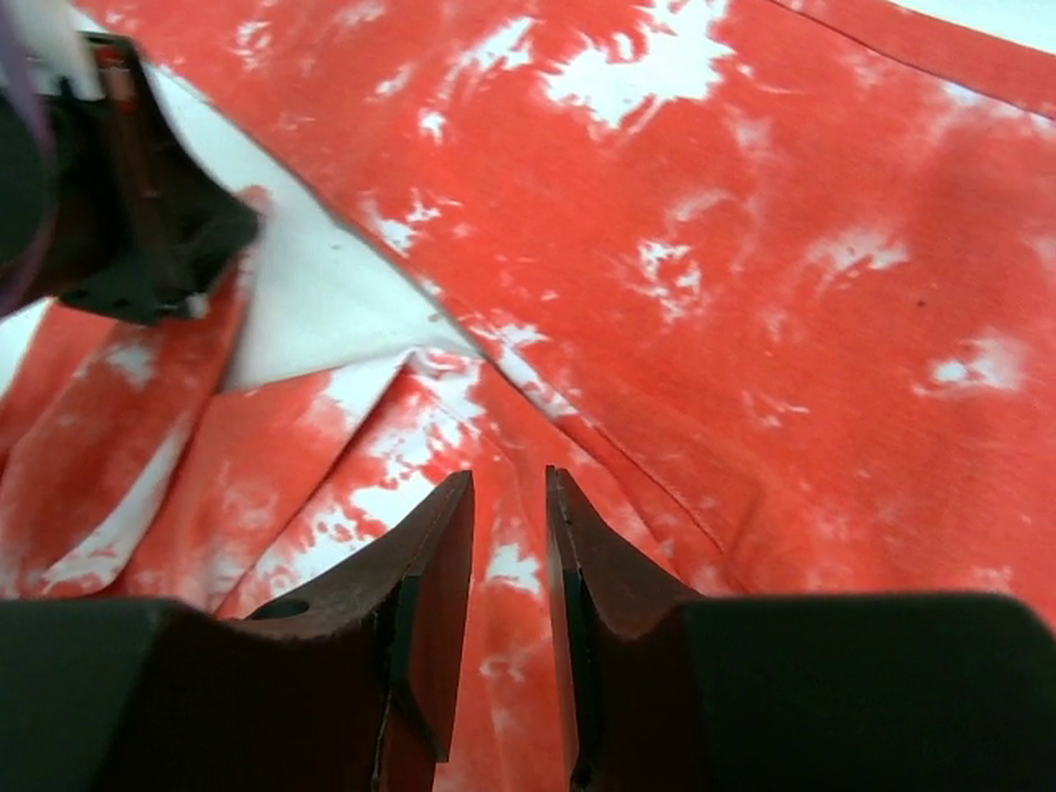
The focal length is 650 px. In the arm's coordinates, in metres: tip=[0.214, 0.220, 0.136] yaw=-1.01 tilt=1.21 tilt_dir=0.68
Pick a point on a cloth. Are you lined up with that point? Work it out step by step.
Cloth: pixel (738, 238)
Going straight down, the gripper lands at: (603, 534)
Error right in the image ≈ 0.061 m
Error up in the image ≈ 0.113 m
Image right, in the arm's axes = (cos(yaw), sin(yaw)) = (cos(-1.01), sin(-1.01)) = (0.532, -0.847)
Image up, in the arm's axes = (-sin(yaw), cos(yaw)) = (0.847, 0.532)
Move = error right × image right + error up × image up = 0.061 × (0.532, -0.847) + 0.113 × (0.847, 0.532) = (0.128, 0.008) m
Goal = tip + move = (0.214, 0.220) + (0.128, 0.008) = (0.342, 0.228) m
Length of the move = √(0.128² + 0.008²) = 0.128 m
Lined up (within 0.02 m)? 0.128 ≥ 0.02, so no
